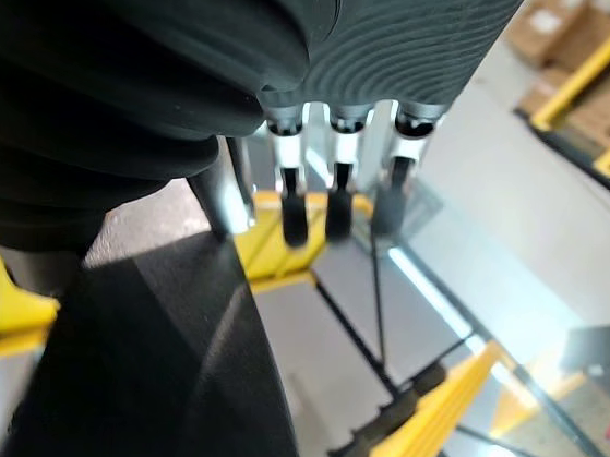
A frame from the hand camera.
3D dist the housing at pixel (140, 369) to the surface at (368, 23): 8.0 cm
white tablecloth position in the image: no white tablecloth in view
